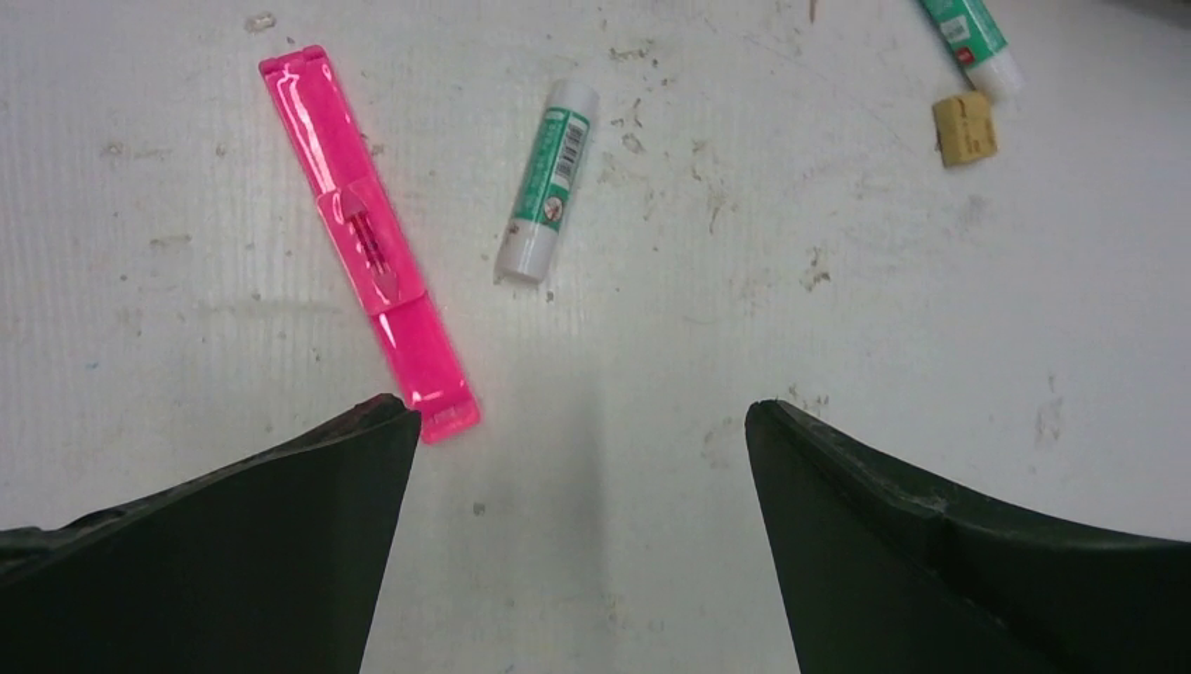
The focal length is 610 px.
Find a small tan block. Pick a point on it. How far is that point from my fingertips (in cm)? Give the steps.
Where the fingertips would meet: pixel (578, 411), depth: about 14.9 cm
Small tan block: pixel (961, 111), depth: about 29.0 cm
Ahead = object depth - fingertip depth = 29.0 - 14.9 = 14.1 cm
Right of the fingertips: about 18.1 cm
Down from the fingertips: about -12.6 cm
Distance = sqrt(ahead^2 + right^2 + down^2) = sqrt(14.1^2 + 18.1^2 + (-12.6)^2) = 26.2 cm
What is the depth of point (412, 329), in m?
0.241
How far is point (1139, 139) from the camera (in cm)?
33.0
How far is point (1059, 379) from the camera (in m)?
0.323
